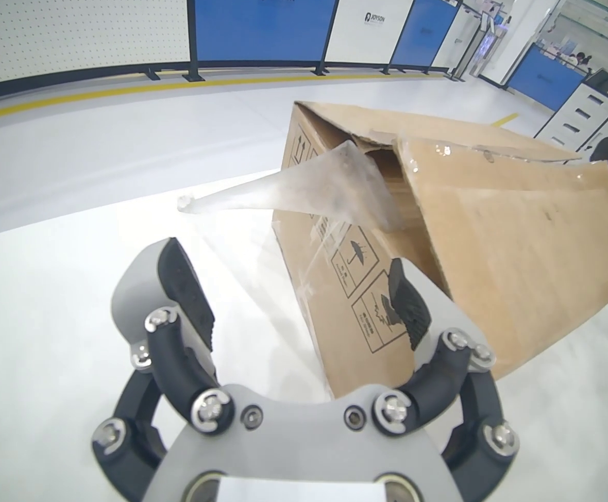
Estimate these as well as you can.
Question: Give me the depth of the point at column 218, row 162. Measure in centimeters.
Answer: 135.3

Question: Which has more distance from the camera: the point at column 369, row 400 or the point at column 105, row 55?
Answer: point at column 105, row 55

Question: I want the depth gap: how far behind the point at column 42, row 359 is the point at column 68, row 86? Measure in centimeters.
Answer: 127.9

Question: Let me know the depth of the point at column 282, row 404. Measure in centimeters.
Answer: 6.1

Question: Is the point at column 350, row 360 more than 31 cm from where the picture was taken?
Answer: no

Question: Next, the distance between the point at column 282, row 404 and the point at column 350, row 360. Measure in centimeters.
Answer: 14.2

